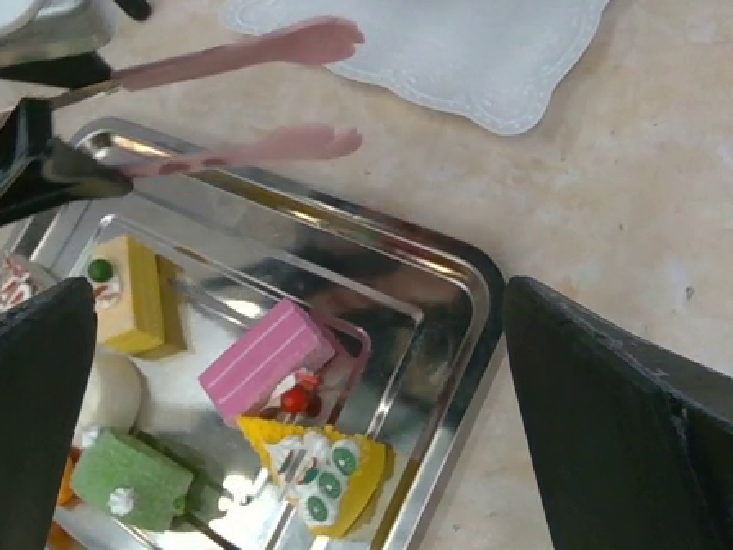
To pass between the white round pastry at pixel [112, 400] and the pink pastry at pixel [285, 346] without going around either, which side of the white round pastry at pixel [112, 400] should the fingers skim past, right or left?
right
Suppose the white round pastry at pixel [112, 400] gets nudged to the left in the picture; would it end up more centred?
no
